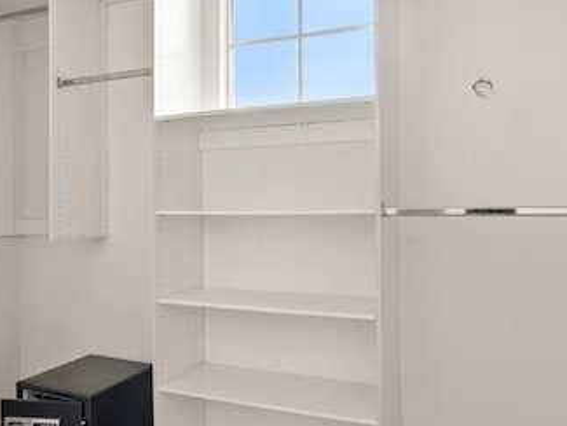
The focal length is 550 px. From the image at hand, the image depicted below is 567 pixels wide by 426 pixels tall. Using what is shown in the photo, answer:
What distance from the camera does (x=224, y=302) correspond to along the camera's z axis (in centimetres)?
225

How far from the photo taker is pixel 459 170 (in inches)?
87.0

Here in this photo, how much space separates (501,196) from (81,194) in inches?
77.8

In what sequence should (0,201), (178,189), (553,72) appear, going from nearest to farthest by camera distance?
(553,72) < (178,189) < (0,201)

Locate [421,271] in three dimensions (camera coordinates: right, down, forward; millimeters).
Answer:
(566, 240, 2275)

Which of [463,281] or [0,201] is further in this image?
[0,201]

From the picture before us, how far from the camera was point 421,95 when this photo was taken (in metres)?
2.26

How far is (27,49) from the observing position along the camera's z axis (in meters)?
3.11

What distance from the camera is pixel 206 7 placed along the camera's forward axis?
2663 mm

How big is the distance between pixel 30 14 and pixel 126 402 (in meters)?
2.14

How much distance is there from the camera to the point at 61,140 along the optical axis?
2.68 metres

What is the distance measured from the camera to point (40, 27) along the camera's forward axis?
3081 millimetres

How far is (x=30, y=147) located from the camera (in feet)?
10.3

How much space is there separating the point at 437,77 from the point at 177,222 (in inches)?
50.0

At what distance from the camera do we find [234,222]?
259 centimetres

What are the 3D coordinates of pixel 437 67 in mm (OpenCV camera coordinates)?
(618, -586, 2234)

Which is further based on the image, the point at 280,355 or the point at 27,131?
the point at 27,131

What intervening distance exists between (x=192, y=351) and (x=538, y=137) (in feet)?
5.71

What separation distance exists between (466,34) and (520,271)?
3.12ft

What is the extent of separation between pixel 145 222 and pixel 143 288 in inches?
13.5

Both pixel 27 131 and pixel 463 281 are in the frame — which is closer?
pixel 463 281

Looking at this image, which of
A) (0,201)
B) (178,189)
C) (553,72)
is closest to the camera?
(553,72)

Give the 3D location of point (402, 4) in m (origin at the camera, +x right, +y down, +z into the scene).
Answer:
(0.49, -0.86, 2.28)
